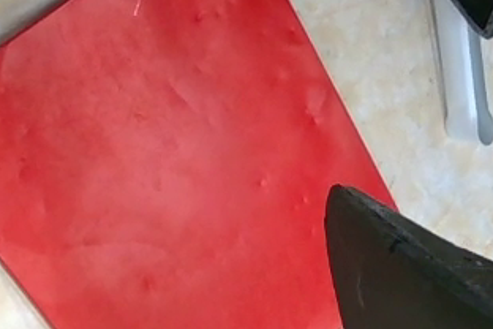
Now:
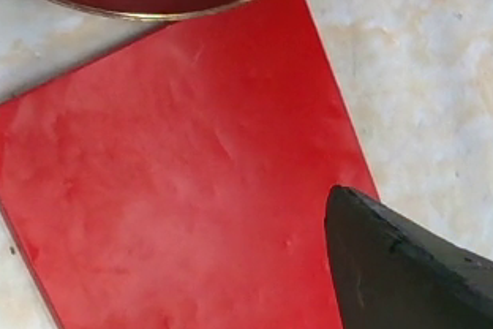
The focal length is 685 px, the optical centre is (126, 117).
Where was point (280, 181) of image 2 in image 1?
[245, 120]
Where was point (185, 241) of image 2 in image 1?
[154, 199]
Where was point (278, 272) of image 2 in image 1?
[256, 213]
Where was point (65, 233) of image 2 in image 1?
[26, 214]
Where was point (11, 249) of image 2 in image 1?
out of view
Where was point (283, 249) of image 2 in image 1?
[258, 189]
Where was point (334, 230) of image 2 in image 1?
on the gripper
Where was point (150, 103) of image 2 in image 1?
[95, 63]
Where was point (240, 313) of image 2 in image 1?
[222, 261]
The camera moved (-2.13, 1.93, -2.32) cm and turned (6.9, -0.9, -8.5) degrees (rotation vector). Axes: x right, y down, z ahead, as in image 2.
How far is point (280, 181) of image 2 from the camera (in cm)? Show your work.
Same point in image 1: (245, 120)
Lens distortion: small
Without the rotation = (245, 120) rotated by (-6.9, 0.9, 8.5) degrees = (249, 221)
Parallax in y = 221 - 181 = 40 px
Pixels from centre = 221 - 117 = 104 px
Depth = (focal length * move down - pixels from centre * move ahead) / parallax = (685 * 1.93 - 104 * (-2.32)) / 40 = (1322.05 - (-241.28)) / 40 = 1563.33 / 40 = 39.1 cm
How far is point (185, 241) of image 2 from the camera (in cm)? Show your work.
Same point in image 1: (154, 199)
Lens distortion: small
Without the rotation = (154, 199) rotated by (-6.9, 0.9, 8.5) degrees = (147, 288)
Parallax in y = 288 - 241 = 47 px
Pixels from centre = 288 - 117 = 171 px
Depth = (focal length * move down - pixels from centre * move ahead) / parallax = (685 * 1.93 - 171 * (-2.32)) / 47 = (1322.05 - (-396.72)) / 47 = 1718.77 / 47 = 36.6 cm
